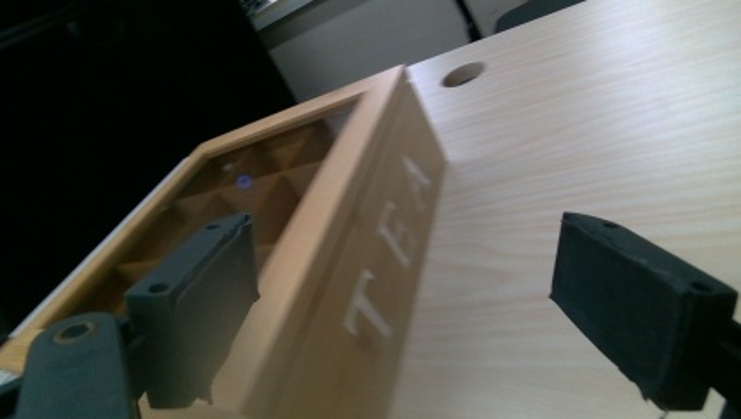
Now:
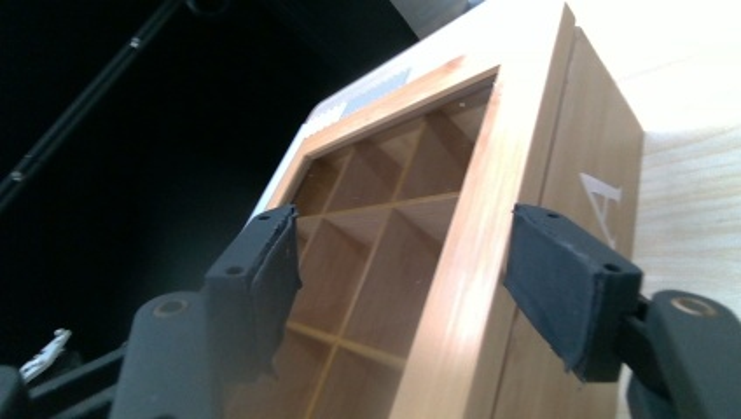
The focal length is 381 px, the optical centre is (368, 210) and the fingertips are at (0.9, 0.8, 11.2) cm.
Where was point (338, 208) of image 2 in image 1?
[230, 185]
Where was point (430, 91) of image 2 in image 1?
[318, 106]
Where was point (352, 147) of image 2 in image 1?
[247, 150]
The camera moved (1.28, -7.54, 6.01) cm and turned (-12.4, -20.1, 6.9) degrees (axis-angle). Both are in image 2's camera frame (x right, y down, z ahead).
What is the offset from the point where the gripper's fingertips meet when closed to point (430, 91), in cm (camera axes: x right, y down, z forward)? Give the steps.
In image 1: (318, 106)
Lens distortion: small
Without the rotation = (318, 106) rotated by (12.4, 20.1, -6.9) degrees = (436, 7)
Disparity in y = 7 - 91 = -84 px
Pixels from centre = 7 - 210 = -203 px
Depth = (focal length · move down - pixels from centre · move ahead) / disparity = (381 · (-7.54) - (-203) · 6.01) / (-84) = (-2872.74 - (-1220.03)) / (-84) = -1652.71 / (-84) = 19.7 cm
Right of the camera = (x - centre x) · depth / focal length = (430 - 368) · 19.7 / 381 = 3.2 cm
Down from the camera = (y - centre y) · depth / focal length = (91 - 210) · 19.7 / 381 = -6.2 cm
From the fingertips = (right, down, depth) - fingertips = (3.2, -6.2, 19.7) - (0.9, 0.8, 11.2) = (2.3, -7.0, 8.5) cm
Between the fingers? no
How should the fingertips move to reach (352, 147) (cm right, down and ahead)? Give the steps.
In image 1: (247, 150)
Lens distortion: small
Without the rotation = (247, 150) rotated by (12.4, 20.1, -6.9) degrees = (371, 73)
Disparity in y = 73 - 147 = -74 px
Pixels from centre = 73 - 210 = -137 px
Depth = (focal length · move down - pixels from centre · move ahead) / disparity = (381 · (-7.54) - (-137) · 6.01) / (-74) = (-2872.74 - (-823.37)) / (-74) = -2049.37 / (-74) = 27.7 cm
Right of the camera = (x - centre x) · depth / focal length = (352 - 368) · 27.7 / 381 = -1.2 cm
Down from the camera = (y - centre y) · depth / focal length = (147 - 210) · 27.7 / 381 = -4.6 cm
From the fingertips = (right, down, depth) - fingertips = (-1.2, -4.6, 27.7) - (0.9, 0.8, 11.2) = (-2.1, -5.4, 16.5) cm
Between the fingers? no
